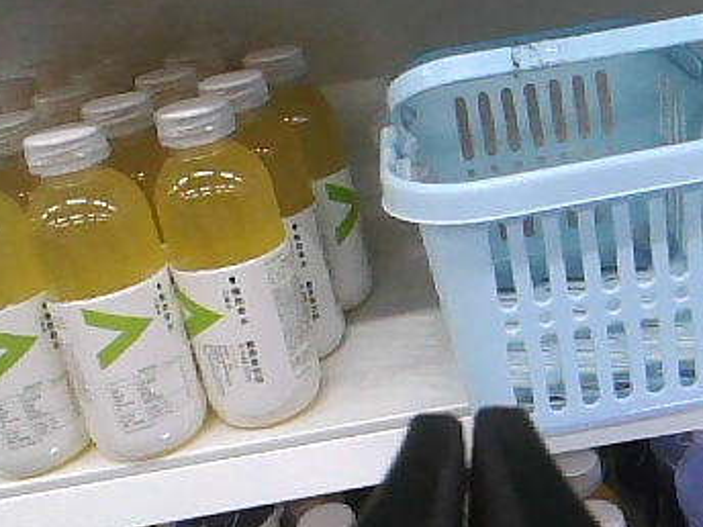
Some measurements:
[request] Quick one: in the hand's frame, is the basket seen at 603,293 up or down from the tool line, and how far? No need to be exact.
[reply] down by 13 centimetres
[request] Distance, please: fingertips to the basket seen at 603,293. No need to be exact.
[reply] ~36 centimetres
